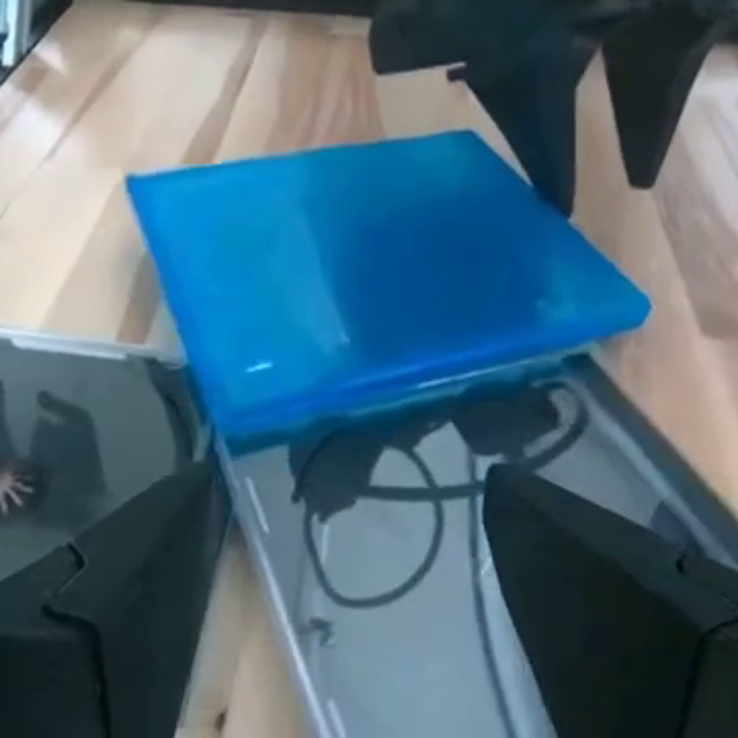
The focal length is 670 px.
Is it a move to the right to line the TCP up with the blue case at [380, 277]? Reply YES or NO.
YES.
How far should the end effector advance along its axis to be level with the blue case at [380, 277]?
5.8 in.
